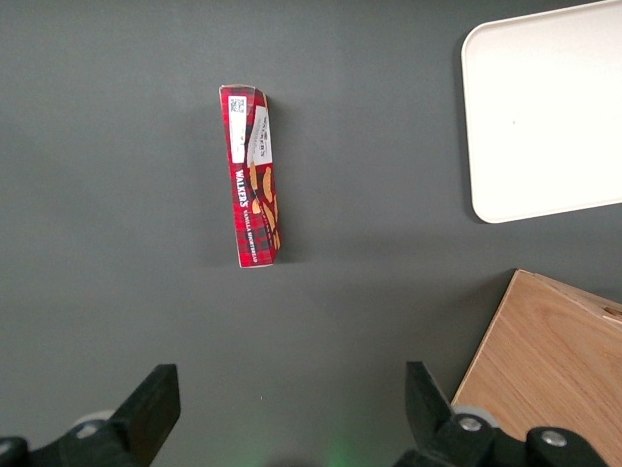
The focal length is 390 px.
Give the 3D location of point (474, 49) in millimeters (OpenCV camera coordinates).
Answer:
(216, -243, 509)

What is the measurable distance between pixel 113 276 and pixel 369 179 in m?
0.411

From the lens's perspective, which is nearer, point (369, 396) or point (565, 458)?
point (565, 458)

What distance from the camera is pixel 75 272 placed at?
1.937ft

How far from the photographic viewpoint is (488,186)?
55.0 centimetres

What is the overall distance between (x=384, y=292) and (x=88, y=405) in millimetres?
524

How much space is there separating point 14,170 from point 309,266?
442 millimetres

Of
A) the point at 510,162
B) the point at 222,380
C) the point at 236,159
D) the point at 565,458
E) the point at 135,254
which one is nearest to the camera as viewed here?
the point at 565,458

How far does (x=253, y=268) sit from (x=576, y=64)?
1.725 ft

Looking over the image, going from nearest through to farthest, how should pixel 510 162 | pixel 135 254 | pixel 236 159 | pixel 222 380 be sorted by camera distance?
pixel 236 159 → pixel 510 162 → pixel 135 254 → pixel 222 380

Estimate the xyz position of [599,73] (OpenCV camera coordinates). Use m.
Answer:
(0.386, -0.214, 0.515)

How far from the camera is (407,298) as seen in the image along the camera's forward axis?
59.3cm

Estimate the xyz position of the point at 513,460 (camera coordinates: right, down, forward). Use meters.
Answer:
(0.051, 0.057, 0.094)

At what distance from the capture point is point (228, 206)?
1.854 feet

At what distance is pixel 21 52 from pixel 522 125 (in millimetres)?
680

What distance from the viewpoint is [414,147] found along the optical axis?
1.777 feet

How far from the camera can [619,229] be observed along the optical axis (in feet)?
1.850

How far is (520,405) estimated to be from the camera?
478mm

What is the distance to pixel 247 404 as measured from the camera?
63.8 cm

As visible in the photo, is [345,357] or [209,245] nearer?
[209,245]

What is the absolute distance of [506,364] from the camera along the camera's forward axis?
1.731ft

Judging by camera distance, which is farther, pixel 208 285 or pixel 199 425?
pixel 199 425

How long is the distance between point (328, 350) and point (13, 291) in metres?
0.494
